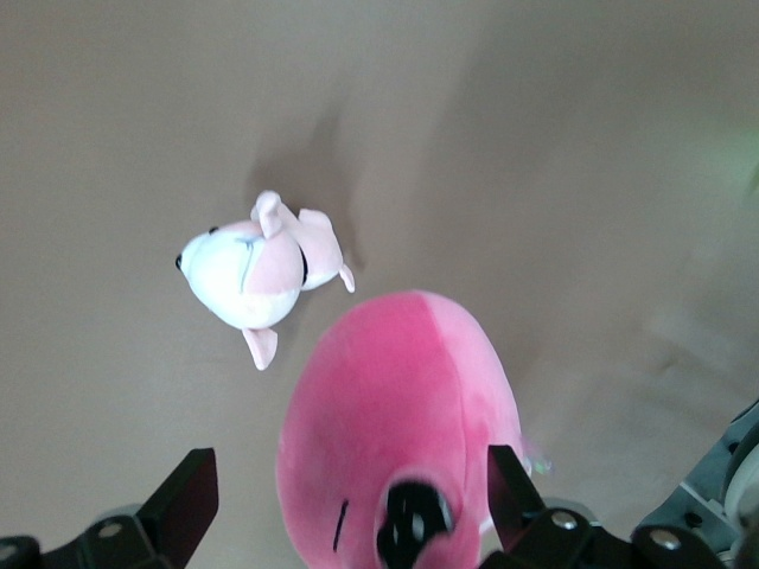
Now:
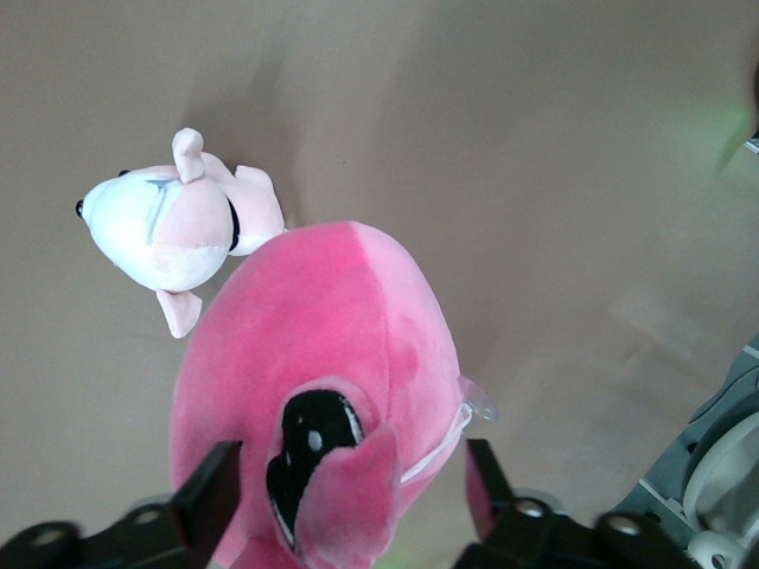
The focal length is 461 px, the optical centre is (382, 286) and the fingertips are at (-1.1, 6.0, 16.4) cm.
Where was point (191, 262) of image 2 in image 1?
[274, 306]
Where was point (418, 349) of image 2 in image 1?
[487, 422]
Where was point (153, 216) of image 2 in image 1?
[244, 269]
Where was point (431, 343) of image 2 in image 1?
[498, 413]
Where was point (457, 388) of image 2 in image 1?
[519, 446]
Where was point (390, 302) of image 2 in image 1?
[464, 383]
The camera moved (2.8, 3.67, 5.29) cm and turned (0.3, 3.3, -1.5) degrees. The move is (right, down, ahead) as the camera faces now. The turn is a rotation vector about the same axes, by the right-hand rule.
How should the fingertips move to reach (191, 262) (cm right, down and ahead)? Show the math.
Same point in image 1: (274, 306)
Lens distortion: small
Without the rotation = (274, 306) rotated by (-0.3, -3.3, 1.5) degrees = (245, 306)
Shift in x = 245 − 191 = 54 px
Pixels from centre = 245 − 382 = -137 px
Depth = (focal length × move right − pixels from centre × move ahead) ÷ shift = (461 × 2.8 − (-137) × 5.29) ÷ 54 = (1290.8 − (-724.73)) ÷ 54 = 2015.53 ÷ 54 = 37.3 cm
Right of the camera = (x − centre x) × depth ÷ focal length = (191 − 382) × 37.3 ÷ 461 = -15.5 cm
Down from the camera = (y − centre y) × depth ÷ focal length = (262 − 286) × 37.3 ÷ 461 = -1.9 cm
Offset = (right, down, depth) − fingertips = (-15.5, -1.9, 37.3) − (-1.1, 6.0, 16.4) = (-14.4, -7.9, 20.9) cm
If I closed now, would that point be between the fingertips? no
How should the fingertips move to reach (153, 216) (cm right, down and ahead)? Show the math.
Same point in image 1: (244, 269)
Lens distortion: small
Without the rotation = (244, 269) rotated by (-0.3, -3.3, 1.5) degrees = (215, 267)
Shift in x = 215 − 153 = 62 px
Pixels from centre = 215 − 382 = -167 px
Depth = (focal length × move right − pixels from centre × move ahead) ÷ shift = (461 × 2.8 − (-167) × 5.29) ÷ 62 = (1290.8 − (-883.43)) ÷ 62 = 2174.23 ÷ 62 = 35.1 cm
Right of the camera = (x − centre x) × depth ÷ focal length = (153 − 382) × 35.1 ÷ 461 = -17.4 cm
Down from the camera = (y − centre y) × depth ÷ focal length = (216 − 286) × 35.1 ÷ 461 = -5.3 cm
Offset = (right, down, depth) − fingertips = (-17.4, -5.3, 35.1) − (-1.1, 6.0, 16.4) = (-16.3, -11.3, 18.7) cm
If I closed now, would that point be between the fingertips? no
